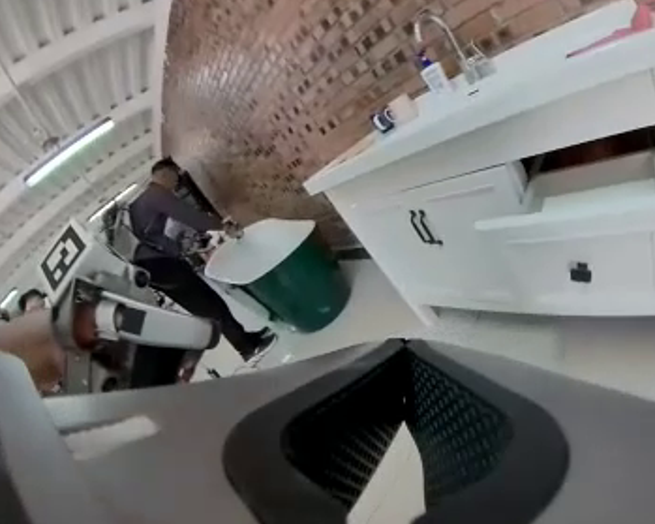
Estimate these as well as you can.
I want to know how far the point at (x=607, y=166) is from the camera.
31.8 centimeters
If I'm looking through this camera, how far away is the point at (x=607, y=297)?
29.8 centimeters
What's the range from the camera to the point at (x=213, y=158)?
316.3 centimeters
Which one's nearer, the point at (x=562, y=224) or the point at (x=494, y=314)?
the point at (x=562, y=224)
